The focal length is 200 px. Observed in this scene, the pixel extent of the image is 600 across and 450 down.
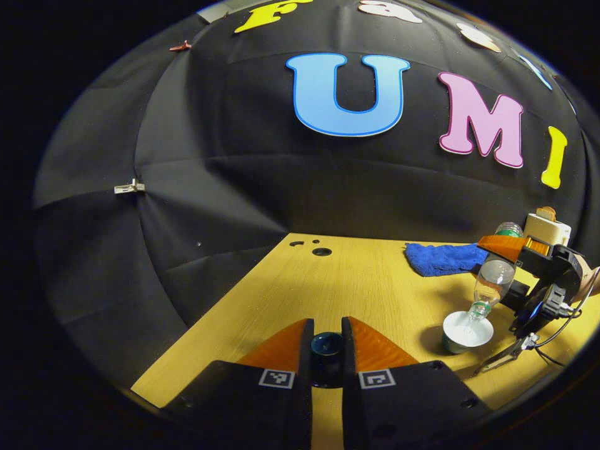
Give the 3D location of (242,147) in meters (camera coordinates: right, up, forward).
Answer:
(-0.180, 0.265, 0.547)

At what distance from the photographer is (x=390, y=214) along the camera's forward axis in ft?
1.81

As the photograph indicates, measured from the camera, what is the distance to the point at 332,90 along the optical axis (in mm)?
407

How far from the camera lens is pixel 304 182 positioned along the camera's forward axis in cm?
56.6

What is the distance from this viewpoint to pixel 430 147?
1.372 ft

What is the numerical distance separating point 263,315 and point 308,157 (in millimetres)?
451

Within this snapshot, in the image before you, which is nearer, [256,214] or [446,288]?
[446,288]

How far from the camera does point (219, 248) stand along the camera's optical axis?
0.65 m

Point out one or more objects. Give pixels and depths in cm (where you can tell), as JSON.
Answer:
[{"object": "wooden table", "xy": [354, 281], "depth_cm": 40.2}, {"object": "dark teacup lid", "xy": [327, 342]}, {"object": "water bottle", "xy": [490, 284]}, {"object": "blue cloth", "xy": [442, 257], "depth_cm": 41.2}]

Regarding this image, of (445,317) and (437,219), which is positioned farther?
(437,219)

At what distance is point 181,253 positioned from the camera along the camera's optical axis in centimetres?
56.1

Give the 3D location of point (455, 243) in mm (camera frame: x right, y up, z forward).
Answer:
(527, -69, 532)

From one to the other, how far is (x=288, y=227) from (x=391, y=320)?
46.8 cm

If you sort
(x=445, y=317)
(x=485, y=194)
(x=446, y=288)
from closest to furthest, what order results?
(x=445, y=317) < (x=446, y=288) < (x=485, y=194)

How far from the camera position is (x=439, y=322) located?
0.23 m

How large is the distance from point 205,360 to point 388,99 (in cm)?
69.9

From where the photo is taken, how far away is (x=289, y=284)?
0.40m

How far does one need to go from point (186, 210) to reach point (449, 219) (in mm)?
829
